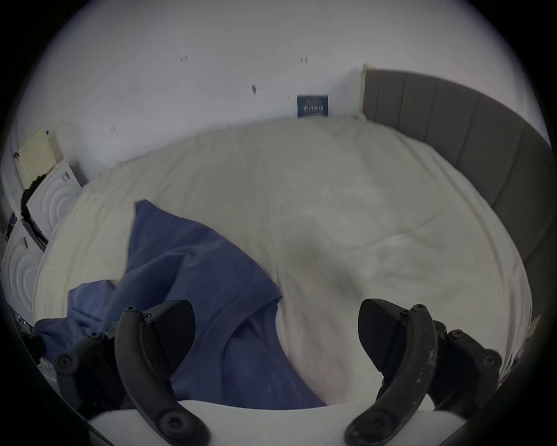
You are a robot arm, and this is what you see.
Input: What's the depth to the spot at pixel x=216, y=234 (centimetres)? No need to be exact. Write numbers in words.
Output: Twenty-two centimetres.
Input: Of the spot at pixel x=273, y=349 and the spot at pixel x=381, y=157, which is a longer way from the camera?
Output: The spot at pixel x=381, y=157.
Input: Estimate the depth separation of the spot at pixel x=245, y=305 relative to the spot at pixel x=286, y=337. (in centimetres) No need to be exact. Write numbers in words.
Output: Three centimetres.
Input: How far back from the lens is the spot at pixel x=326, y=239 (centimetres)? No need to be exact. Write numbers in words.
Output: Twenty centimetres.
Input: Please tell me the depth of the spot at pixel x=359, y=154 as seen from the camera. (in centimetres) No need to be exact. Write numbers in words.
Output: Thirty-four centimetres.
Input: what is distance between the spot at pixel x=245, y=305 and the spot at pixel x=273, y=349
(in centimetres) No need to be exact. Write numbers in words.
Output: Six centimetres.
